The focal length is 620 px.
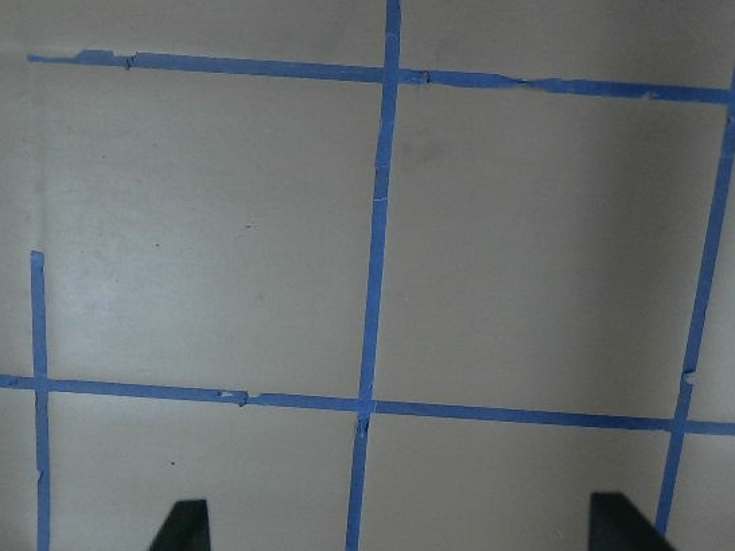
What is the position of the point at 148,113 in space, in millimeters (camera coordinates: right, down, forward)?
(-153, -113, 434)

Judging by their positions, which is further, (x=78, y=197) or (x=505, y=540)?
(x=505, y=540)

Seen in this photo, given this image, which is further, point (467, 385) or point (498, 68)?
point (467, 385)

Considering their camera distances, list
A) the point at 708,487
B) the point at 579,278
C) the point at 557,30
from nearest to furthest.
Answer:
the point at 557,30 < the point at 579,278 < the point at 708,487

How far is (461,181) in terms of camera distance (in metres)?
0.444

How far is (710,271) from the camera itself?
0.457m

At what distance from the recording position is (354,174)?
0.443m

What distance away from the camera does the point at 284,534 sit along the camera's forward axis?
19.40 inches

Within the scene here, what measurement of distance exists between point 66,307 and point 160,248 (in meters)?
0.085

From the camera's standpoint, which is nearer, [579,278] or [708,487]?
[579,278]

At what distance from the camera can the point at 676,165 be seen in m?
0.443

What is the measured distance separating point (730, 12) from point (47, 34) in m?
0.465

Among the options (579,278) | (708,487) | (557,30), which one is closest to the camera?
(557,30)

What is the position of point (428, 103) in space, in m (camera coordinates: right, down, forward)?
(0.042, -0.120, 0.434)

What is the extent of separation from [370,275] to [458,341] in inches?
3.24

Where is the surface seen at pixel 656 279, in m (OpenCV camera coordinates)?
(0.210, 0.003, 0.458)

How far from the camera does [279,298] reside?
458mm

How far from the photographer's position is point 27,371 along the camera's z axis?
18.35 inches

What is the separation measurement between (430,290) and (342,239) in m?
0.074

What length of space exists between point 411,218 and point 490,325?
0.099 metres

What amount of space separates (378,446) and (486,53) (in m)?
0.297

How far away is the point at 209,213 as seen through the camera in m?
0.446

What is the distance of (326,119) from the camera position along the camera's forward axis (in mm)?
435
